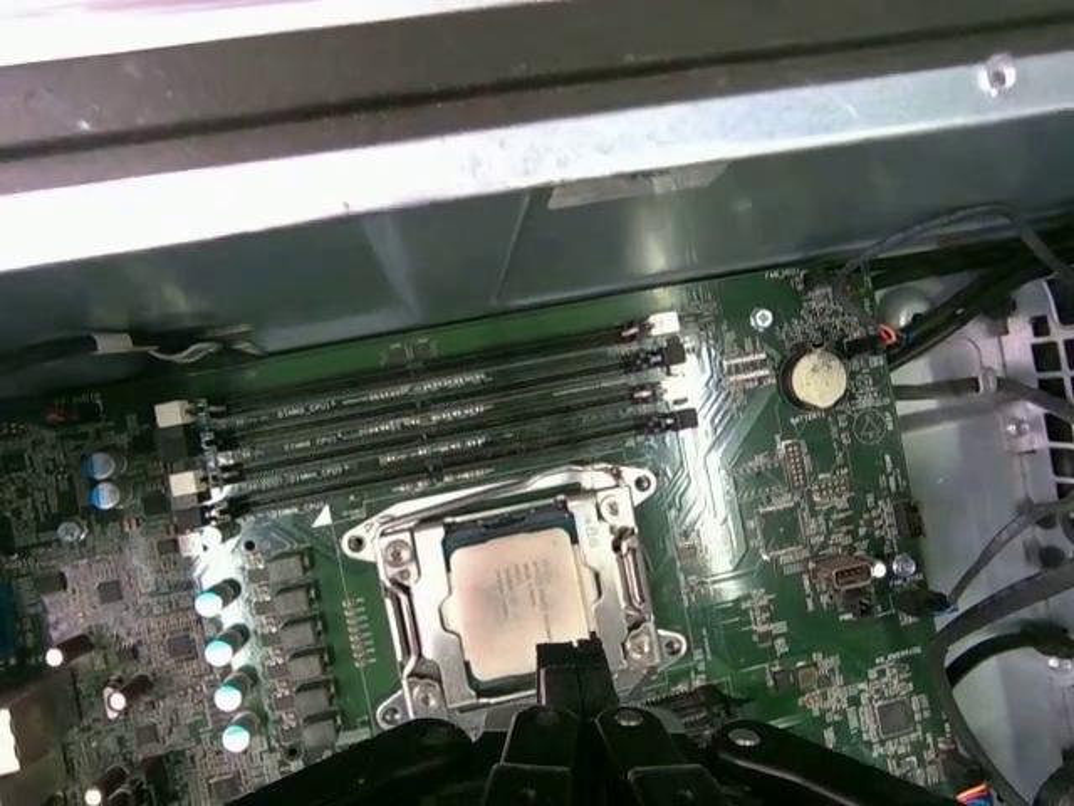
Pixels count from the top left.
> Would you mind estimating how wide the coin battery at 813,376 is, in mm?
24 mm
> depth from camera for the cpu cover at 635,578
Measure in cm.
21.5 cm
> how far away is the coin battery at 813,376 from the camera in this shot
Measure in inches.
8.8 in
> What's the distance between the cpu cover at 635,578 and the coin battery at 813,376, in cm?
9.0 cm
